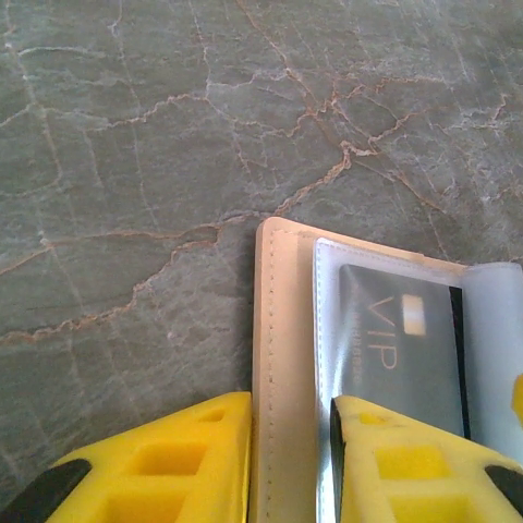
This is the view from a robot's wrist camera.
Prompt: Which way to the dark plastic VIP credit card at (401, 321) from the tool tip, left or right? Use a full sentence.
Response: From the hand's current position, the dark plastic VIP credit card at (401, 321) is to the right.

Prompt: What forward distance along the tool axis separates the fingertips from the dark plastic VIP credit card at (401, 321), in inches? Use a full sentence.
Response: Along the tool axis, the dark plastic VIP credit card at (401, 321) sits beyond the tool tip by 1.3 in.

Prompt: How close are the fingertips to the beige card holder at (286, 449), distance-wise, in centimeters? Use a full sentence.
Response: The gap from the gripper tips to the beige card holder at (286, 449) is around 0.7 cm.

